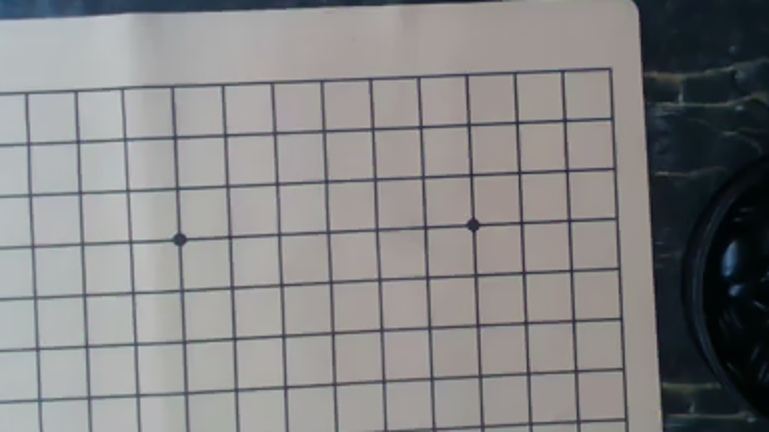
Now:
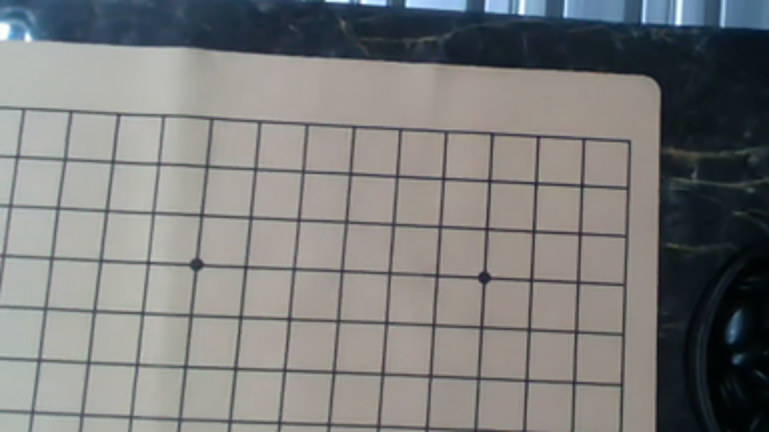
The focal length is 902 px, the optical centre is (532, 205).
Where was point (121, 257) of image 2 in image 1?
[102, 238]
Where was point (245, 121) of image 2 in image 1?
[207, 85]
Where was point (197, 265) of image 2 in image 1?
[180, 239]
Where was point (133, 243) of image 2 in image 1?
[112, 223]
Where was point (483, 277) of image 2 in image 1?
[472, 224]
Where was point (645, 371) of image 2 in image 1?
[644, 302]
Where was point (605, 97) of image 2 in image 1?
[581, 23]
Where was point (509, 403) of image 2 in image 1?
[511, 346]
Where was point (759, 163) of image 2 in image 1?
[747, 78]
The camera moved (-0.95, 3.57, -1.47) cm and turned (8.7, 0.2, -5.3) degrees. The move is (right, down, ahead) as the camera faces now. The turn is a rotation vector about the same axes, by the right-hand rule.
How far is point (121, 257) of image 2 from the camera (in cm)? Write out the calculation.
Match in image 1: (102, 238)
Lens distortion: small
Without the rotation = (102, 238) rotated by (-8.7, -0.2, 5.3) degrees = (84, 336)
Disparity in y = 336 − 257 = 79 px
Pixels from centre = 336 − 205 = 131 px
Depth = (focal length × move down − pixels from centre × move ahead) / disparity = (902 × 3.57 − 131 × (-1.47)) / 79 = (3220.14 − (-192.57)) / 79 = 3412.71 / 79 = 43.2 cm
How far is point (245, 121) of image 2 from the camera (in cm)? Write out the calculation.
Match in image 1: (207, 85)
Lens distortion: small
Without the rotation = (207, 85) rotated by (-8.7, -0.2, 5.3) degrees = (213, 193)
Disparity in y = 193 − 121 = 72 px
Pixels from centre = 193 − 205 = -12 px
Depth = (focal length × move down − pixels from centre × move ahead) / disparity = (902 × 3.57 − (-12) × (-1.47)) / 72 = (3220.14 − 17.64) / 72 = 3202.5 / 72 = 44.5 cm
